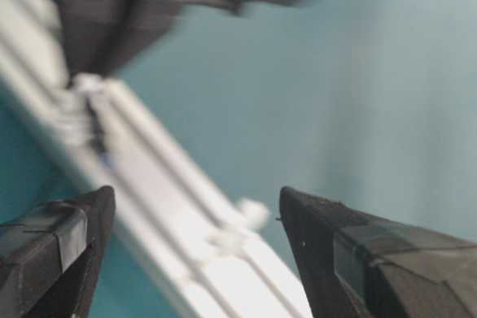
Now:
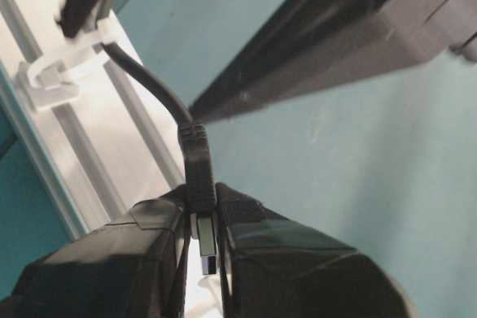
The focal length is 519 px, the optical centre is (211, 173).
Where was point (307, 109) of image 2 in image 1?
[288, 124]
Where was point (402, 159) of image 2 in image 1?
[372, 150]
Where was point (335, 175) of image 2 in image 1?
[318, 168]
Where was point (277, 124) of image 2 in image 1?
[266, 138]
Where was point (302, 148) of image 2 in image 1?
[288, 152]
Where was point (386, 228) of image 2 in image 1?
[366, 203]
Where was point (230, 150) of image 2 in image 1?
[232, 162]
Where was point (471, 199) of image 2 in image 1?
[438, 172]
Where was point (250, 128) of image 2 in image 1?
[245, 144]
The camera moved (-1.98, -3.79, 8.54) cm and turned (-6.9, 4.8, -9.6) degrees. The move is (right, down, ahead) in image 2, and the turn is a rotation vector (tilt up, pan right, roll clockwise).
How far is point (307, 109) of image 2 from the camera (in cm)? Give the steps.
In image 1: (288, 124)
Lens distortion: small
With the camera's turn undone = (288, 124) rotated by (6.9, -4.8, 9.6) degrees = (257, 71)
Parallax in x = 257 − 307 = -50 px
Pixels from centre = 257 − 211 = 46 px
Depth = (focal length × move right − pixels from centre × move ahead) / parallax = (519 × (-1.98) − 46 × 8.54) / (-50) = (-1027.62 − 392.84) / (-50) = -1420.46 / (-50) = 28.4 cm
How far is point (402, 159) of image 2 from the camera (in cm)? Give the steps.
In image 1: (372, 150)
Lens distortion: small
With the camera's turn undone = (372, 150) rotated by (6.9, -4.8, 9.6) degrees = (334, 112)
Parallax in x = 334 − 402 = -68 px
Pixels from centre = 334 − 211 = 123 px
Depth = (focal length × move right − pixels from centre × move ahead) / parallax = (519 × (-1.98) − 123 × 8.54) / (-68) = (-1027.62 − 1050.42) / (-68) = -2078.04 / (-68) = 30.6 cm
